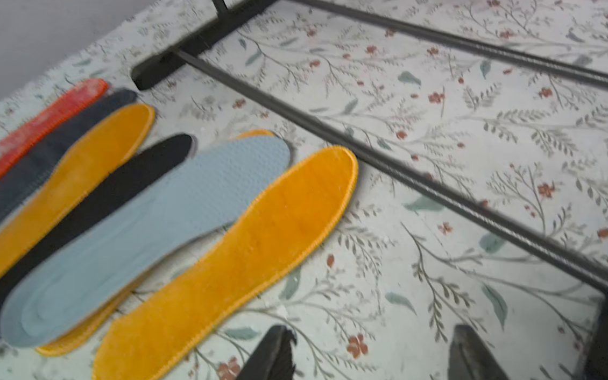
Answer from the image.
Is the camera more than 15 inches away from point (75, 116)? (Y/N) Y
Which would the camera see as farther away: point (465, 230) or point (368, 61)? point (368, 61)
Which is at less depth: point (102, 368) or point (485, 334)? point (485, 334)
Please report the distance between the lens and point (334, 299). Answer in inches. around 11.0 inches
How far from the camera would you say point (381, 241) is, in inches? around 11.5 inches
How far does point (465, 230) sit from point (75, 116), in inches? around 20.2 inches
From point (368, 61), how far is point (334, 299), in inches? around 11.0 inches
